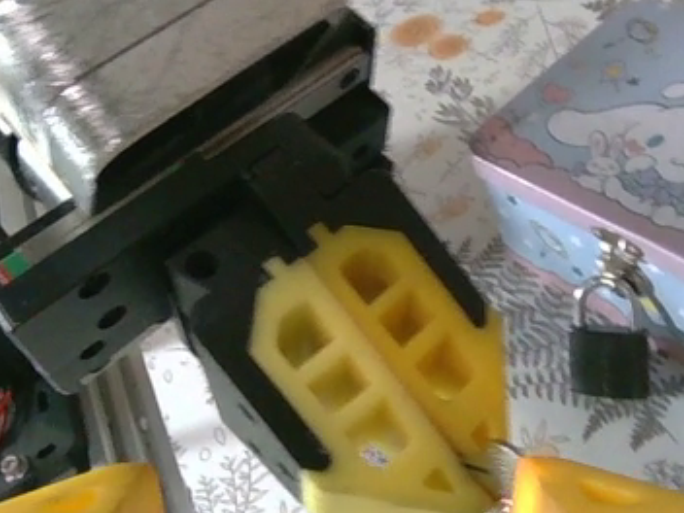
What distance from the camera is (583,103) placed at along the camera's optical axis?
33.6 centimetres

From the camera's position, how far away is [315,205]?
148 mm

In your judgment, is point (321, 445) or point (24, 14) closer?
point (24, 14)

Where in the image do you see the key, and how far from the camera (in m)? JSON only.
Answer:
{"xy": [494, 467], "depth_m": 0.147}

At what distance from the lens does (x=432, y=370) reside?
0.497 feet

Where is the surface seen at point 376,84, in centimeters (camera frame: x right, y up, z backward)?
(2.4, 12.2, -53.1)

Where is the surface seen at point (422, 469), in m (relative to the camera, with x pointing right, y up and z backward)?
(0.015, -0.039, -0.142)

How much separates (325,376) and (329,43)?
0.243 ft

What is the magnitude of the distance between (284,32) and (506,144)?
257 millimetres

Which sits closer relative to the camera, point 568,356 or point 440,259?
point 440,259

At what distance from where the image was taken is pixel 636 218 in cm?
28.5

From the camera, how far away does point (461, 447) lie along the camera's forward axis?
0.477 ft

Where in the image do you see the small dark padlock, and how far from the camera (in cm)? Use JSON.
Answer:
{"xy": [607, 350], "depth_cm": 31.0}

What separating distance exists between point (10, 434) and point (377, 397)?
338mm

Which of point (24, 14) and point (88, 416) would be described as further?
point (88, 416)

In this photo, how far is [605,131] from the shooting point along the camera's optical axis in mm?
321

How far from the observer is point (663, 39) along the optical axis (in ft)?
1.13

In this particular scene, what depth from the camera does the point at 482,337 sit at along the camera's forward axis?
0.15 meters

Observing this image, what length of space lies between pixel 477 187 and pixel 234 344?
314mm
